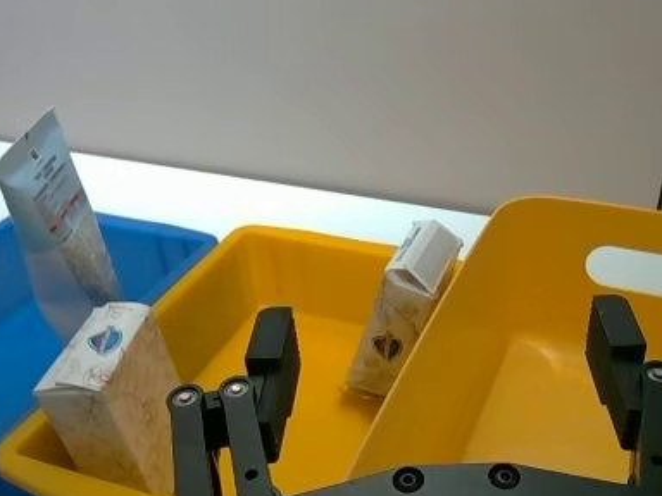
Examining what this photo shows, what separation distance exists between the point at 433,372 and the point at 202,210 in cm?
39.8

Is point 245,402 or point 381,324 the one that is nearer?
point 245,402

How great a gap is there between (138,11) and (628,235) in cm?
52.2

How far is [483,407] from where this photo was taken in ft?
1.394

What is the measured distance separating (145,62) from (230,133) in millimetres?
110

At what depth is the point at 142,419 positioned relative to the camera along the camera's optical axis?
35.9 centimetres

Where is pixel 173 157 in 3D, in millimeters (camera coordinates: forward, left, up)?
(779, 172, 100)

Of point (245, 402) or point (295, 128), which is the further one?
point (295, 128)

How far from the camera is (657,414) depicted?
0.134 metres

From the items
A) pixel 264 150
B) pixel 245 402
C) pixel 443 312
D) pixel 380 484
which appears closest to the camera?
pixel 380 484

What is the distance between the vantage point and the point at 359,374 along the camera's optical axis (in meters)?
0.433

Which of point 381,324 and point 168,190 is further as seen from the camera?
point 168,190

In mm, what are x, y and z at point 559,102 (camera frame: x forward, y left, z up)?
(556, -193, 124)

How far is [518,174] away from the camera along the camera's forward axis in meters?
0.609

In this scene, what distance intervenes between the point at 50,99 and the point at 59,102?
1.1 centimetres

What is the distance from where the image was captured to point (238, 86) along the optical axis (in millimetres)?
690

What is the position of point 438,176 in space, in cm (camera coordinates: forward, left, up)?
(64.6, -10.4, 6.9)

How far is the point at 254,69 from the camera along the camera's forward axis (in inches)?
26.49

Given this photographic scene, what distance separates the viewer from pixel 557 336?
1.506ft

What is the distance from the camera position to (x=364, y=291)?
0.484 metres

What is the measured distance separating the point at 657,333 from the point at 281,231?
0.268 meters

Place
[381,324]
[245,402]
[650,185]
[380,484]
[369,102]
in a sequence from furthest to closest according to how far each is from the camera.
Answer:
1. [369,102]
2. [650,185]
3. [381,324]
4. [245,402]
5. [380,484]

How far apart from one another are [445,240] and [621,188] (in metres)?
0.253
